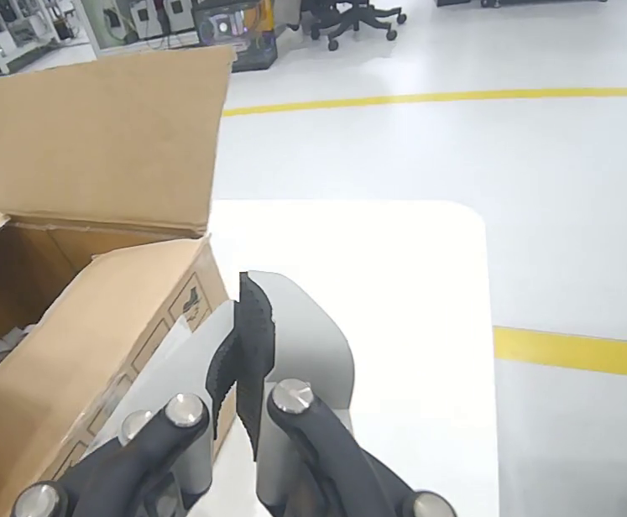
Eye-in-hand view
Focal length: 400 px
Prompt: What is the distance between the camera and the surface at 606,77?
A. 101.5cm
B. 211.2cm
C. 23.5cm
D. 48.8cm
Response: B

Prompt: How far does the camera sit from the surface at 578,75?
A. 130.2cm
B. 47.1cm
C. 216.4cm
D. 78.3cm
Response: C

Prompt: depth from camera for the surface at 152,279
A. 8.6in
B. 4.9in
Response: A

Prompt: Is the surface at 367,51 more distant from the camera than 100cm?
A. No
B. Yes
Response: B

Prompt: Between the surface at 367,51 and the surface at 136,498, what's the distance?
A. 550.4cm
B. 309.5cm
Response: B

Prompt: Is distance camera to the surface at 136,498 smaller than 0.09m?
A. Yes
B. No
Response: A

